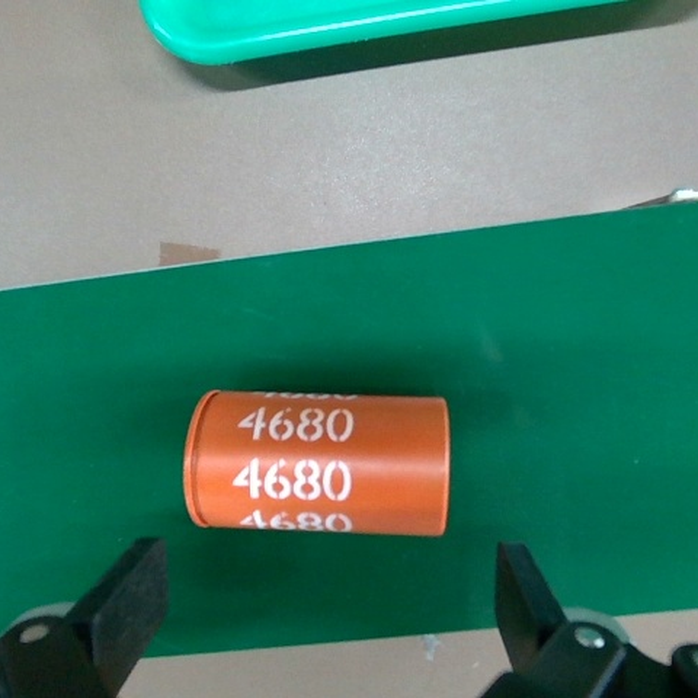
teleop check: sideways distance from claw to the green tray seen at (628, 362)? A rough figure will do. Answer in a sentence. -> The arm's lateral step to align the jaws with the green tray seen at (628, 362) is 10 cm to the right.
The cylinder relative to the end effector axis, up/down, as seen from the wrist camera? A rough figure will do. Answer in a sentence. -> In gripper coordinates, the vertical delta from the gripper's pointing axis to the cylinder is 3 cm up.
The cylinder sits on which side of the fingers, left or right? Answer in a sentence. -> With respect to the fingers, the cylinder is located on the left.
Going 7 cm along the direction the fingers point: short of the green tray seen at (628, 362) still? (Y/N) -> N
